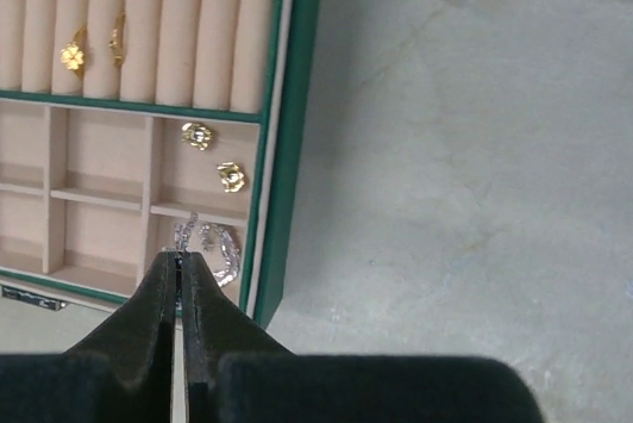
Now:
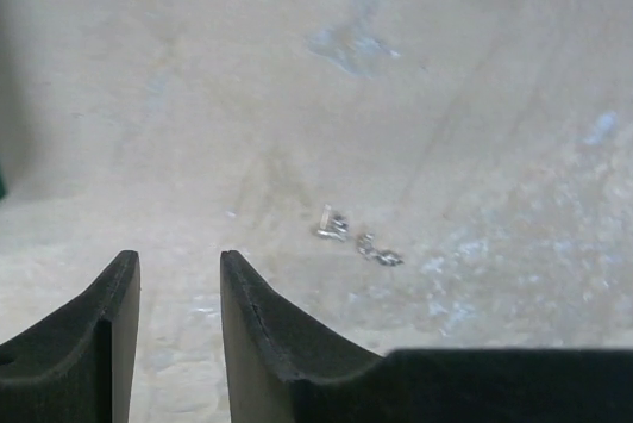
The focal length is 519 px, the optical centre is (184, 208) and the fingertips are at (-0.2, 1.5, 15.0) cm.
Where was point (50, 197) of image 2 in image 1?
[317, 315]
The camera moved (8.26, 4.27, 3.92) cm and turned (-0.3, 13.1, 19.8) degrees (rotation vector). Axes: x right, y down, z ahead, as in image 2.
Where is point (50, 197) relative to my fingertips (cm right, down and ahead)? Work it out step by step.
In image 1: (317, 315)
Lens distortion: small
Corrected for the turn = (317, 315) rotated by (0.3, -13.1, -19.8) degrees = (224, 279)
Parallax in x = 224 - 50 = 174 px
Pixels from centre = 224 - 184 = 40 px
Depth = (focal length * move right - pixels from centre * move ahead) / parallax = (519 * 8.26 - 40 * 3.92) / 174 = (4286.94 - 156.8) / 174 = 4130.14 / 174 = 23.7 cm
Right of the camera = (x - centre x) * depth / focal length = (50 - 184) * 23.7 / 519 = -6.1 cm
Down from the camera = (y - centre y) * depth / focal length = (197 - 208) * 23.7 / 519 = -0.5 cm
From the fingertips = (right, down, depth) - fingertips = (-6.1, -0.5, 23.7) - (-0.2, 1.5, 15.0) = (-5.9, -2.0, 8.7) cm
Between the fingers? no
